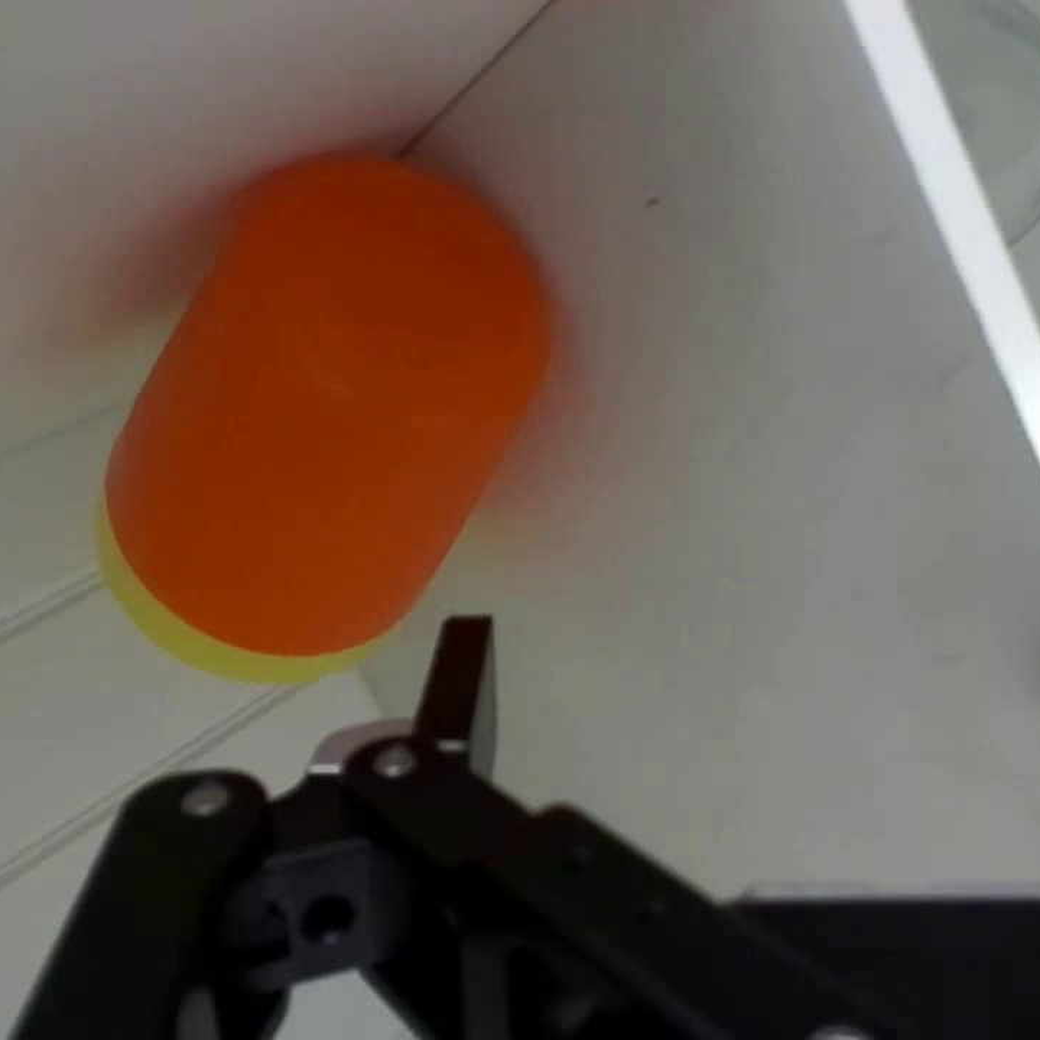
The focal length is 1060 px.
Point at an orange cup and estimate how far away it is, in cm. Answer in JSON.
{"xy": [332, 402], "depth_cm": 17.4}
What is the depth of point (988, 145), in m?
0.370
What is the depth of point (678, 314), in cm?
18.4
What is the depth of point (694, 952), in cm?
8.0
